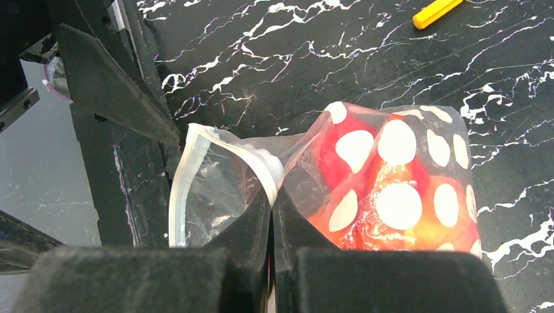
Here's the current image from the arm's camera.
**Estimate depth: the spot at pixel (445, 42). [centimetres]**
approx. 34 cm

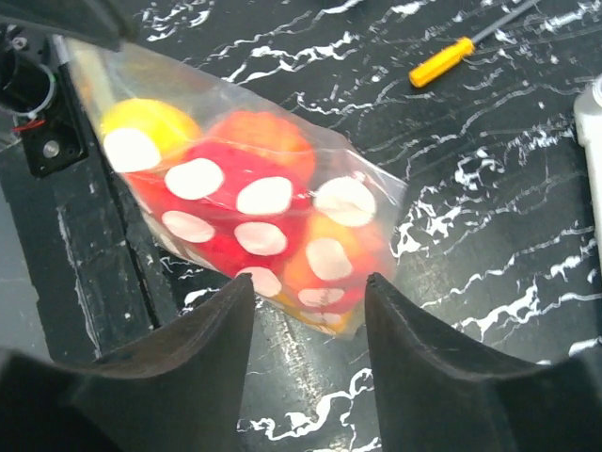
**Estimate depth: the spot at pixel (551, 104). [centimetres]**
approx. 38 cm

